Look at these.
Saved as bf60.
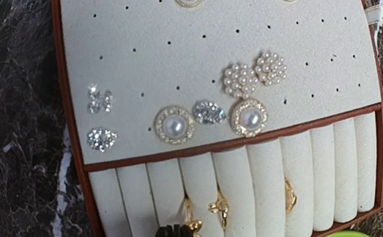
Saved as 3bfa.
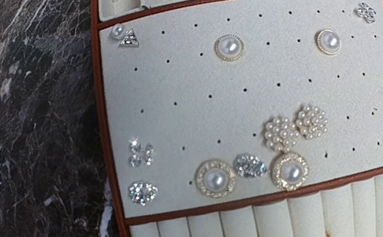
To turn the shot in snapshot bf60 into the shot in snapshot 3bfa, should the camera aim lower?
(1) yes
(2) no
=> 2
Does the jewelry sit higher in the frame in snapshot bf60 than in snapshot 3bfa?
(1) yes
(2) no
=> 1
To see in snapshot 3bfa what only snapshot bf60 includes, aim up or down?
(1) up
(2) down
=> 2
